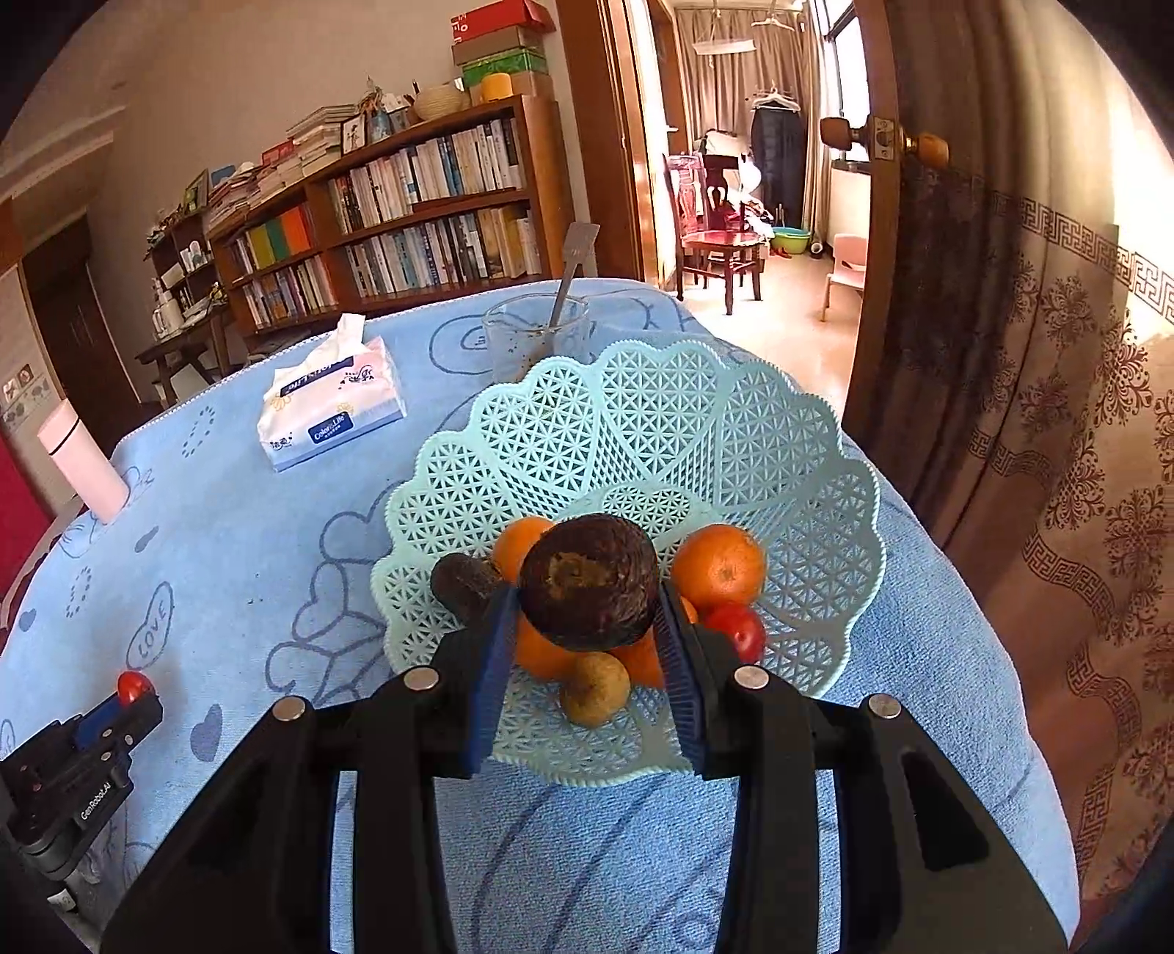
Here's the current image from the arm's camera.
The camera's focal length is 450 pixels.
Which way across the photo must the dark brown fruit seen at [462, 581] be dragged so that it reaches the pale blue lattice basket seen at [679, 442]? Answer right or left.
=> Right.
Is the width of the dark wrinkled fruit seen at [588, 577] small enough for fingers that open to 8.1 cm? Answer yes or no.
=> Yes.
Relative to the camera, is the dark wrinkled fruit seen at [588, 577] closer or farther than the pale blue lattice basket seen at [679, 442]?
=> Closer.
